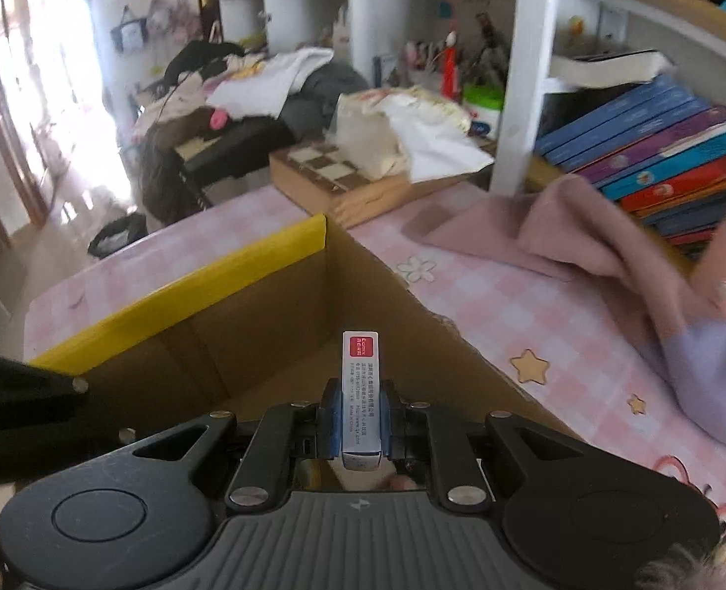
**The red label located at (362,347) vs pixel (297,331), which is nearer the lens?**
the red label located at (362,347)

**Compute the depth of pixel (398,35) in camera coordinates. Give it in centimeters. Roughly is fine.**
around 63 cm

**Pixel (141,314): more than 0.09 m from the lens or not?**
yes

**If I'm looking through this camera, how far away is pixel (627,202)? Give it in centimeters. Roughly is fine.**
around 36 cm

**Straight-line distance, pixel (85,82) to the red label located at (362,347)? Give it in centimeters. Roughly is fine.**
around 260 cm

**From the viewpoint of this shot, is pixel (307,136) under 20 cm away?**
no

